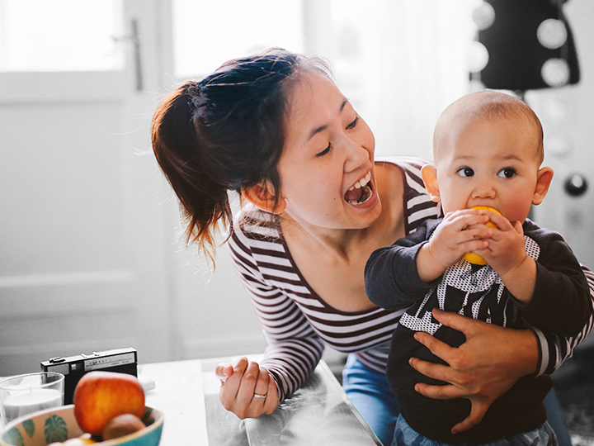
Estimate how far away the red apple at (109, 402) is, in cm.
54.2
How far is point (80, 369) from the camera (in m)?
0.84
